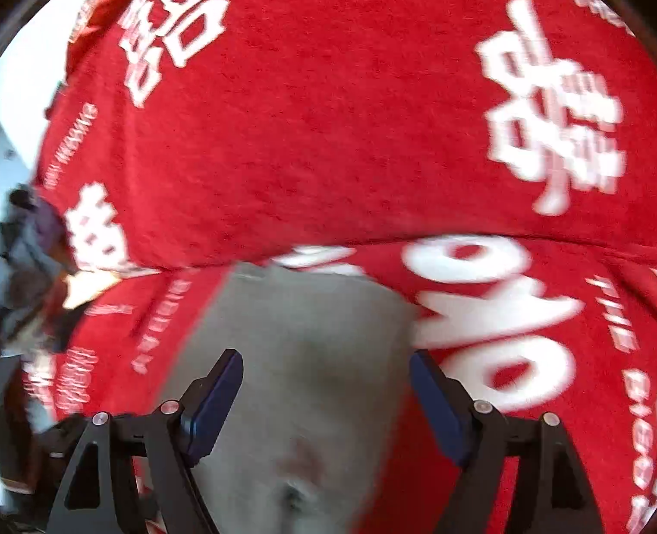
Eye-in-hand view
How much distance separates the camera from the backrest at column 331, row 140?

8.9 inches

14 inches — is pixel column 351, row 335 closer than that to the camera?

yes

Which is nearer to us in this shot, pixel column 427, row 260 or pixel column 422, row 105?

pixel column 422, row 105

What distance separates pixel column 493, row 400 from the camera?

5.9 inches

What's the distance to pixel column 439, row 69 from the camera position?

6.3 inches

